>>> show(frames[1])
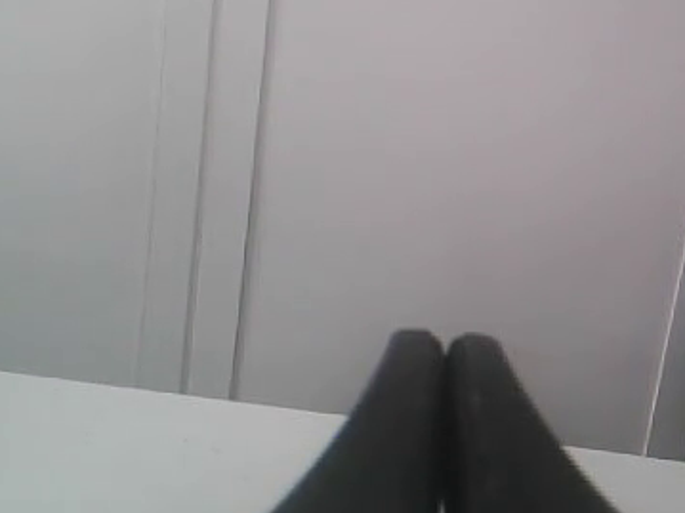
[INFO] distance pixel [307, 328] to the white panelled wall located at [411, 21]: 373 mm
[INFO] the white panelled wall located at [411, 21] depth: 971 mm
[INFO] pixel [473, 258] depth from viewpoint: 1037 mm
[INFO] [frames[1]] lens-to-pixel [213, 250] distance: 1107 mm
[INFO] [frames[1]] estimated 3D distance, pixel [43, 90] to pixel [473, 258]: 521 mm
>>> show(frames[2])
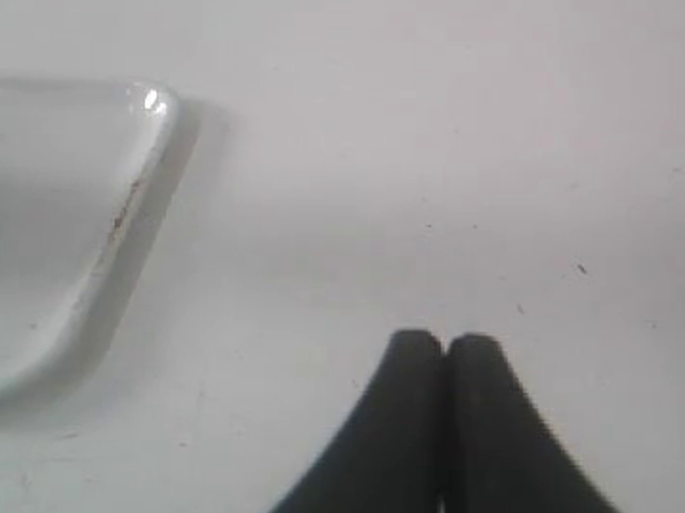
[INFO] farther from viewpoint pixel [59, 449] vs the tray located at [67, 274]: the tray located at [67, 274]
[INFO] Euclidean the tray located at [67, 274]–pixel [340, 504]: 308 mm
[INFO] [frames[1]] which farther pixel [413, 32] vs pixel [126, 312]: pixel [126, 312]
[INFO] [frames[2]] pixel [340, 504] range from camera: 80 mm
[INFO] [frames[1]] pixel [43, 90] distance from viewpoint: 1095 mm
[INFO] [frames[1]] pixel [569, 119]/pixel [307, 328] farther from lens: pixel [307, 328]
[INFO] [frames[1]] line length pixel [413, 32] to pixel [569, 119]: 189 mm
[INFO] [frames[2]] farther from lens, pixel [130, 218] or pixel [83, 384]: pixel [130, 218]
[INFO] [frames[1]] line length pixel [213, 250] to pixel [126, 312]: 135 mm
